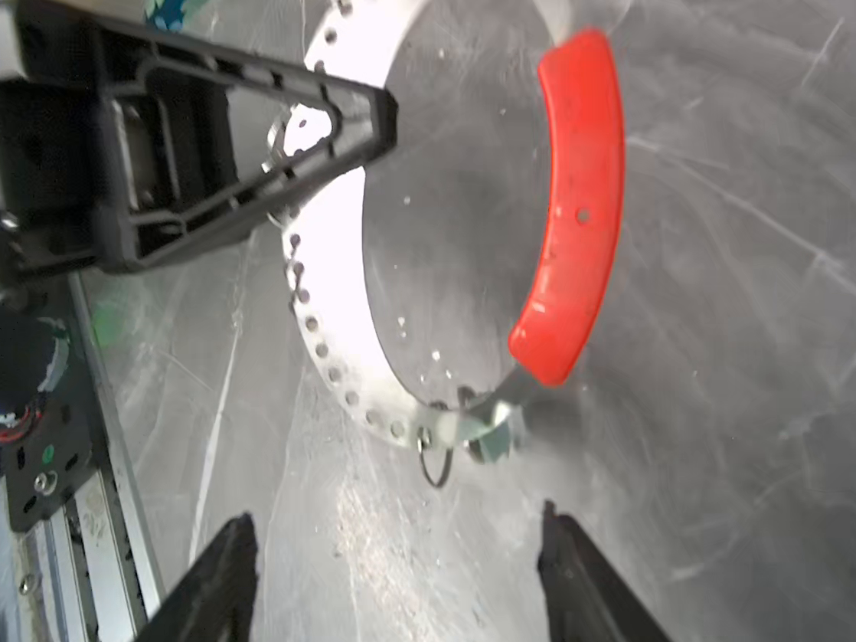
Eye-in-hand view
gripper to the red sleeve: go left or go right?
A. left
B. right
B.
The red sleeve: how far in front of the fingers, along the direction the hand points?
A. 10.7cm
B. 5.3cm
B.
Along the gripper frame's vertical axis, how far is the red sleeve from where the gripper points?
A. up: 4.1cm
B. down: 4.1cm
A.
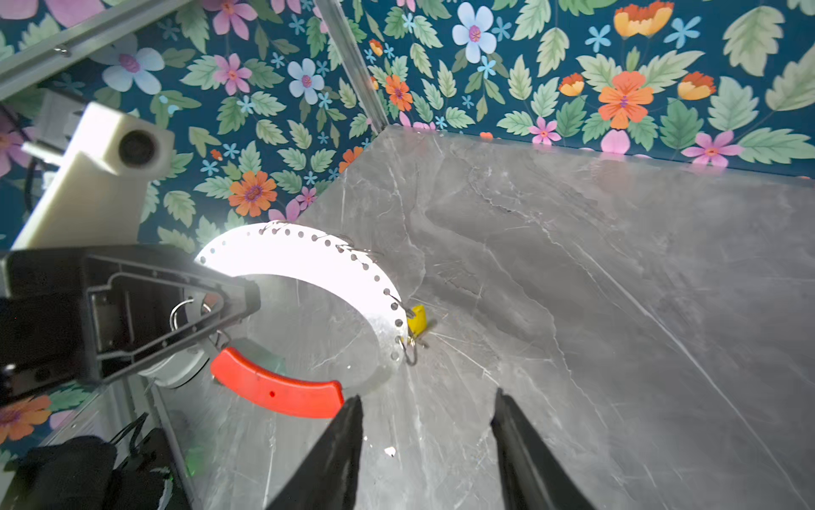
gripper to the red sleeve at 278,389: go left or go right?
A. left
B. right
A.
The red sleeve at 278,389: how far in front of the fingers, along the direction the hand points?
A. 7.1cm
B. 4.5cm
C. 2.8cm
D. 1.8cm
B.
